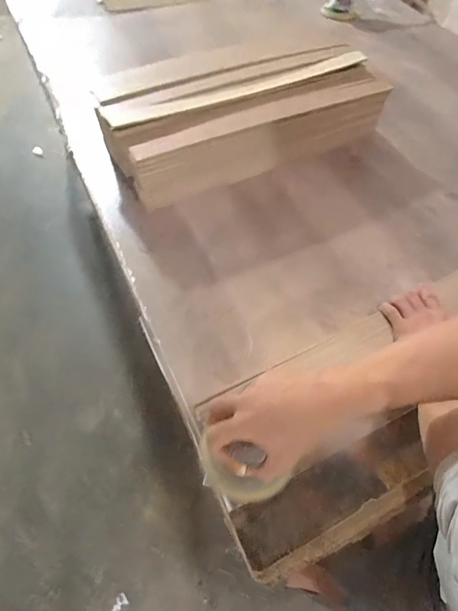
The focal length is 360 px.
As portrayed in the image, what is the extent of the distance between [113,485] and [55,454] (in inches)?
10.49

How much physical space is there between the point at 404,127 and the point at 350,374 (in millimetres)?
867

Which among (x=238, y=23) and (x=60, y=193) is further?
(x=60, y=193)

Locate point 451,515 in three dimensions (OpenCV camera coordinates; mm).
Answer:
(175, 165, 257)

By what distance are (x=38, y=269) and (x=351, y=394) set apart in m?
1.752

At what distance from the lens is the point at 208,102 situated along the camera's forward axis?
738 millimetres

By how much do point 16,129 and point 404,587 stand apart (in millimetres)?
2509

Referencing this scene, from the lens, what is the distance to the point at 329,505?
445 millimetres

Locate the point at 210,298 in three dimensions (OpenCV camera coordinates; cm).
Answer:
(-3.1, -1.0, 64.9)

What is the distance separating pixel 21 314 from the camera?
66.63 inches

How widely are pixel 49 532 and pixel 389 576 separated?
1133mm

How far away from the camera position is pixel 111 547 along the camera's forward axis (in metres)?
1.177

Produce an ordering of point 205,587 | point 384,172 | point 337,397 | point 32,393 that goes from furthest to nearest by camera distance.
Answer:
point 32,393
point 205,587
point 384,172
point 337,397

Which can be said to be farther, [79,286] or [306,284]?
[79,286]

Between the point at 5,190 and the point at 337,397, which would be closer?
the point at 337,397

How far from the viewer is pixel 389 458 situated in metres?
0.465

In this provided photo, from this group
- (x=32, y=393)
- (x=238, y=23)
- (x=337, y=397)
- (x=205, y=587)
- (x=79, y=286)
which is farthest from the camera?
(x=79, y=286)

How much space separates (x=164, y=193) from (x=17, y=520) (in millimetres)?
1256

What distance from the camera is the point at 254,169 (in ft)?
2.545

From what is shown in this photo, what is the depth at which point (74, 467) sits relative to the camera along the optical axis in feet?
4.392

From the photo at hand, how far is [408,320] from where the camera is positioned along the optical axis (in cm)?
53.5

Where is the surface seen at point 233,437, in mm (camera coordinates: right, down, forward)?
(5, 138, 363)

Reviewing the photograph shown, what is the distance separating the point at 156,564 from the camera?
3.772 ft
